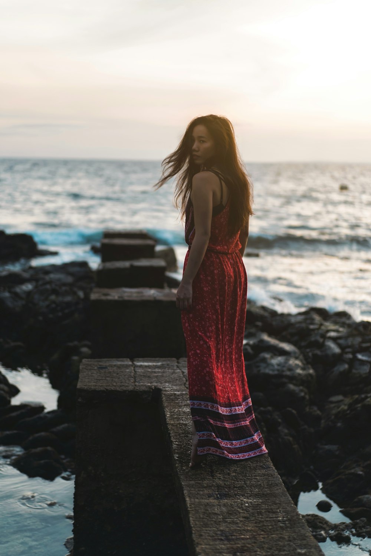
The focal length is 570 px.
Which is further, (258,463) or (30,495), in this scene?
(30,495)

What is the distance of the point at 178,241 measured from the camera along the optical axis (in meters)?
22.2

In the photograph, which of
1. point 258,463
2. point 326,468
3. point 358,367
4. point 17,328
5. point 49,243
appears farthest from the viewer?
point 49,243

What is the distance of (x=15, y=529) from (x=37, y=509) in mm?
281

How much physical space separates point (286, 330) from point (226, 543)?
5.95m

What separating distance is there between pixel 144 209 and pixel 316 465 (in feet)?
94.4

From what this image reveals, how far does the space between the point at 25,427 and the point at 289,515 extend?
136 inches

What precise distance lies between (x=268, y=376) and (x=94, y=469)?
2.69 m

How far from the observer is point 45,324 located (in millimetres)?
8383

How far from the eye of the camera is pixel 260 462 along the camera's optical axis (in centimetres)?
283

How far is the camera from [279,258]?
19.1 meters

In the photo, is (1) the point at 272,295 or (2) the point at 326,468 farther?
(1) the point at 272,295

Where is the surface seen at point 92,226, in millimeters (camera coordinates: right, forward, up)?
(-4123, 25328, 2296)

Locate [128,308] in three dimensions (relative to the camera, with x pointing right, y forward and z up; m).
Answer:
(-0.49, 4.96, -0.27)

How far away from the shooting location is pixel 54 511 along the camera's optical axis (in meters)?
4.04

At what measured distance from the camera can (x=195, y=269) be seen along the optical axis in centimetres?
277

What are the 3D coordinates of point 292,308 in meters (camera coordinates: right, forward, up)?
(2.19, 11.66, -0.63)

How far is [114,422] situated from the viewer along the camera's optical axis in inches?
129

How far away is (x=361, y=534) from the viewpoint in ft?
12.3

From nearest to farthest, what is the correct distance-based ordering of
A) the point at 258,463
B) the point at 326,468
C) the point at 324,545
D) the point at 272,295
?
the point at 258,463, the point at 324,545, the point at 326,468, the point at 272,295

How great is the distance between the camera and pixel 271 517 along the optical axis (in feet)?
7.72

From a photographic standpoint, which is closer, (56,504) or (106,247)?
(56,504)

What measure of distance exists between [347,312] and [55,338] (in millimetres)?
4977
